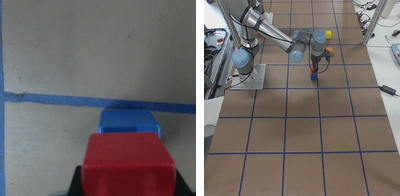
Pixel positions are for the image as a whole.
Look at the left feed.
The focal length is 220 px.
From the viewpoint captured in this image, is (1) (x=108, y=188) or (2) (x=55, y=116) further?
(2) (x=55, y=116)

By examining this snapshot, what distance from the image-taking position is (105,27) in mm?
210

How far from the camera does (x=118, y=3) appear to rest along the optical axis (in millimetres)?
205

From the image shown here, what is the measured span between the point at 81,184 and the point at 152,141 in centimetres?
5.2

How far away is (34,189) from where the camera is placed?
0.248 metres

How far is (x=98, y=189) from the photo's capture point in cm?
12.1

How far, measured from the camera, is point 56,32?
21.3cm

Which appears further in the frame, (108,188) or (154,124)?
(154,124)

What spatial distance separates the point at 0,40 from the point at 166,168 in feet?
0.614

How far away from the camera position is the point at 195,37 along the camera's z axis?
0.678 feet

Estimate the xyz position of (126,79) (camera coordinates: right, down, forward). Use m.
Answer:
(0.028, -0.018, 0.218)

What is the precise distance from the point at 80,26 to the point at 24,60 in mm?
63

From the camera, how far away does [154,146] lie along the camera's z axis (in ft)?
0.453

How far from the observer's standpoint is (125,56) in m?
0.214

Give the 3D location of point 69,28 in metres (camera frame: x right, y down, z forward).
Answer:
(-0.027, -0.065, 0.212)

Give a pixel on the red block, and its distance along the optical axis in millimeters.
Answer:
(129, 166), 119 millimeters

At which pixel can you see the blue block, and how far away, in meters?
(129, 122), 0.184 meters

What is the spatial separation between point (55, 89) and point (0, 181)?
0.391ft

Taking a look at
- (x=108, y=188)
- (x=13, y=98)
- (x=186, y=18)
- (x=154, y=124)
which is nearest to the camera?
(x=108, y=188)
